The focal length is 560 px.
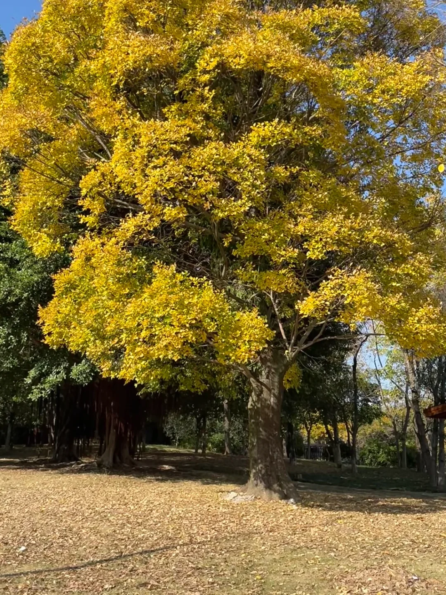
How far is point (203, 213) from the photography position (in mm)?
9227

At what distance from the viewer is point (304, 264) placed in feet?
30.0

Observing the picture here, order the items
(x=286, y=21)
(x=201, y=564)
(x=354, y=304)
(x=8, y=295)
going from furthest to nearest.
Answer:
1. (x=8, y=295)
2. (x=286, y=21)
3. (x=354, y=304)
4. (x=201, y=564)

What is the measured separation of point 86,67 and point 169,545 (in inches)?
311

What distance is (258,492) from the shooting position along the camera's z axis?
10141 mm

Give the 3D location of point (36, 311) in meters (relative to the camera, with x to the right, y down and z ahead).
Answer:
(-4.43, 0.34, 13.32)

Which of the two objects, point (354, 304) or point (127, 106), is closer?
point (354, 304)

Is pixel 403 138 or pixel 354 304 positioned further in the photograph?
pixel 403 138

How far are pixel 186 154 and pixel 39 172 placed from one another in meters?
3.47

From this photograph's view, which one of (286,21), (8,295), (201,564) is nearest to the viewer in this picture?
(201,564)

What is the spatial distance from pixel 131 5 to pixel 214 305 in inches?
208

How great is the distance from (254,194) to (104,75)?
11.2ft

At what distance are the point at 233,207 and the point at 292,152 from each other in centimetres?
232

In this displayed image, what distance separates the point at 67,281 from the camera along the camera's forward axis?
31.4ft

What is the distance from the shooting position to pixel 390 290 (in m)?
8.65

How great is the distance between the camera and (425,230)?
35.7 ft

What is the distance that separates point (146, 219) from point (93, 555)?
498 centimetres

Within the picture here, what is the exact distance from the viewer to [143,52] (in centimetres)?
878

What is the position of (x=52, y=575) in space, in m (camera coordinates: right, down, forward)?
(-1.54, 2.51, 5.08)

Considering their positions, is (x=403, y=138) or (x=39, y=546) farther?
(x=403, y=138)

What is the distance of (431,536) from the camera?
7406 mm

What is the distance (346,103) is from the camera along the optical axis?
372 inches

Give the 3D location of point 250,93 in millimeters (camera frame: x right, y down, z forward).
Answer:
(498, -3692, 10188)
